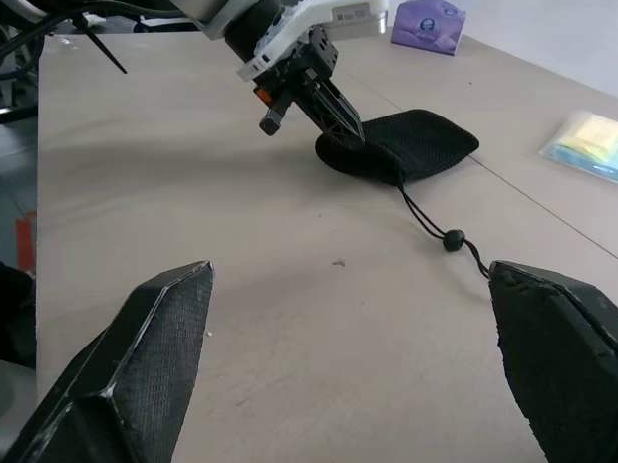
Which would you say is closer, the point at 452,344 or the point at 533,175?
the point at 452,344

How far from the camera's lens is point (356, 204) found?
31.8 centimetres

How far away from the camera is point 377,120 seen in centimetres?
41.8

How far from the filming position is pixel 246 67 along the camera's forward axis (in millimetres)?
278

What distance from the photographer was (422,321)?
0.785 feet

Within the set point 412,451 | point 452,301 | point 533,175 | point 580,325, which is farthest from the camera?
point 533,175

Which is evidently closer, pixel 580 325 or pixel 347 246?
pixel 580 325

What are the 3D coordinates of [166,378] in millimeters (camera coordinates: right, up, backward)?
(-26, -27, -71)

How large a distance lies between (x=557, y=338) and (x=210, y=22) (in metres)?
0.286

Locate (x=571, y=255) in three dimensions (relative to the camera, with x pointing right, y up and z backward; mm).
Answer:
(207, -19, -307)

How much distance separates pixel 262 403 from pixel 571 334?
158 mm

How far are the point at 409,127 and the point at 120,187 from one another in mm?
285

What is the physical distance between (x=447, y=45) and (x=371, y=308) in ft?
2.070

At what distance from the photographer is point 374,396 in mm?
201

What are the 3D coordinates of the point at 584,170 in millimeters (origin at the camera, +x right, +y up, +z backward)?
(291, 64, -412)

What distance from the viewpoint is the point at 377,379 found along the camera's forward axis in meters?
0.209

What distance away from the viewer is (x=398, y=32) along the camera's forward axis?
2.321 ft

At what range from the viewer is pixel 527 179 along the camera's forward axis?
1.281 feet

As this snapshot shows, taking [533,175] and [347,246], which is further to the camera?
[533,175]

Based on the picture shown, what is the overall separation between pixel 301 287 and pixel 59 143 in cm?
26.7

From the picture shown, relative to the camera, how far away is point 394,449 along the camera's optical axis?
18.2 centimetres

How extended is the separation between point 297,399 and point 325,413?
0.015 meters

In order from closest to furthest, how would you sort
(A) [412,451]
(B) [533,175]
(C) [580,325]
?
(C) [580,325] → (A) [412,451] → (B) [533,175]
